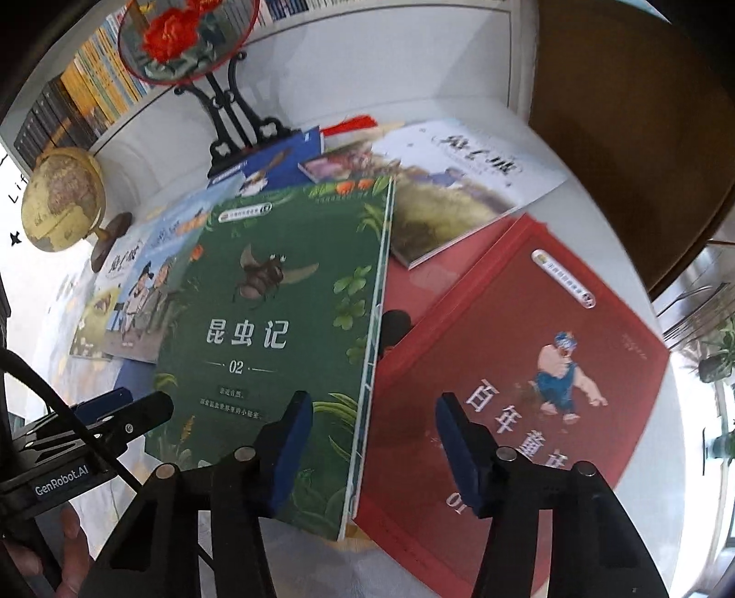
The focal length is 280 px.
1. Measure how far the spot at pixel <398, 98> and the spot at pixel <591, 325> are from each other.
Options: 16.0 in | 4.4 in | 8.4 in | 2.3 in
16.0 in
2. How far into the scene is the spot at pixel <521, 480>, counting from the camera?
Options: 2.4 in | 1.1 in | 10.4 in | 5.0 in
2.4 in
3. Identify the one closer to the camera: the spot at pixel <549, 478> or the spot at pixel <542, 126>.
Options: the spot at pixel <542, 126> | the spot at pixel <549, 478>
the spot at pixel <549, 478>
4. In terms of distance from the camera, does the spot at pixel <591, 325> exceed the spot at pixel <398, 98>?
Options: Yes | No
No
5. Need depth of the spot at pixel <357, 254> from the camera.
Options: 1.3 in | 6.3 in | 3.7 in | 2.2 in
6.3 in
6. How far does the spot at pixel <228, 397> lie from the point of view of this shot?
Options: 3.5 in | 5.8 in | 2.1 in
5.8 in
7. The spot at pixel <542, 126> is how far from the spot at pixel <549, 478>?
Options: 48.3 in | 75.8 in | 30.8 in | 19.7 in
19.7 in
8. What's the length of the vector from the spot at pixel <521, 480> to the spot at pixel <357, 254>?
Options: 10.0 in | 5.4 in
5.4 in
